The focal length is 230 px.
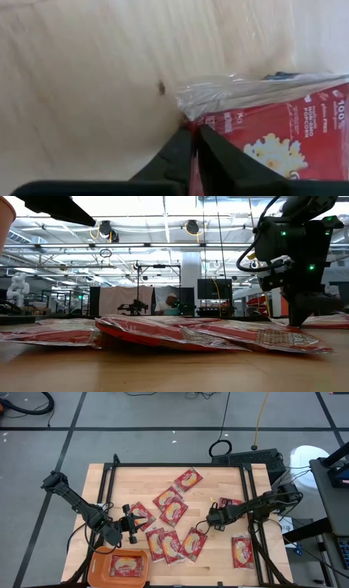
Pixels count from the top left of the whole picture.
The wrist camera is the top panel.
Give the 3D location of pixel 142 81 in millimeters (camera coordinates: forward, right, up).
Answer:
(80, -11, 6)

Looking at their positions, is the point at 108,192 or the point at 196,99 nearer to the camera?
the point at 108,192

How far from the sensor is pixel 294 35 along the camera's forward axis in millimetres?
105

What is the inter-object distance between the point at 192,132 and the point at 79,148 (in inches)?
1.77

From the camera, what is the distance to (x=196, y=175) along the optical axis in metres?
0.10

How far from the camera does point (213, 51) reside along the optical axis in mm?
89

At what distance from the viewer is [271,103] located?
0.11 m

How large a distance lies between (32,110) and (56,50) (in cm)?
2.0

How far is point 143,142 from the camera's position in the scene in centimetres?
8.7

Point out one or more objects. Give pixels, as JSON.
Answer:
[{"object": "clear sealed strip", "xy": [250, 84]}]

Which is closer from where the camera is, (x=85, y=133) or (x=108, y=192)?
(x=108, y=192)

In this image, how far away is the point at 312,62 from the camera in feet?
0.38

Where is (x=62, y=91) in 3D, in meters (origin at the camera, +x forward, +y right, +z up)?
(0.070, -0.036, 0.002)

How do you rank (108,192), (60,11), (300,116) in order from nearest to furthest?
(108,192) < (60,11) < (300,116)

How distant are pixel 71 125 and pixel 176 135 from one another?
0.04 m

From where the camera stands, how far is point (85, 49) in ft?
0.23

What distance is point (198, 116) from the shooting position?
9.6 cm

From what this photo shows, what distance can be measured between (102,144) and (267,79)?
0.256ft
